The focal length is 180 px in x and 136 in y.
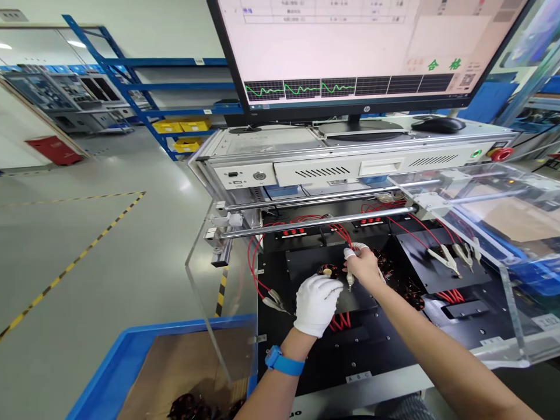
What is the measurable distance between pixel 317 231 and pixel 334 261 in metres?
0.224

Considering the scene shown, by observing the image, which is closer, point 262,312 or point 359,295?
point 359,295

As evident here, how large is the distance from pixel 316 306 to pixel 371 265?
0.139 m

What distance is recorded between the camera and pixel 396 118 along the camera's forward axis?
0.488 meters

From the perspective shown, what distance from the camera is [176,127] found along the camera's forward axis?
10.625 feet

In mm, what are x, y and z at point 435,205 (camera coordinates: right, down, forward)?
(268, -10, 274)

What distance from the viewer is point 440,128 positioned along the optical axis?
360mm

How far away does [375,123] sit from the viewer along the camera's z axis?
0.432 metres

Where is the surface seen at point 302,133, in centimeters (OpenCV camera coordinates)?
(5.7, -24.3, 44.5)

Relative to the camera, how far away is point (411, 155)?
330mm

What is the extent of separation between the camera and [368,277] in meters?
0.301

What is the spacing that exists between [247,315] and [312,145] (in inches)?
21.44

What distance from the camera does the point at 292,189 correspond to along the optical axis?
957 mm

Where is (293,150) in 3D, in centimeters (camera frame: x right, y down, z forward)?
(2.8, -14.9, 35.4)

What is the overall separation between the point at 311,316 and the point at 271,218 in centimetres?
52.7

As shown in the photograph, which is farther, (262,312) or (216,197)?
(262,312)

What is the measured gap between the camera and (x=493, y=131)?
32.8cm

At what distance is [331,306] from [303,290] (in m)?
0.062

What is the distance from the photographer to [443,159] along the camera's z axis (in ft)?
1.127

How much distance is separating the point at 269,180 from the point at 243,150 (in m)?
0.085
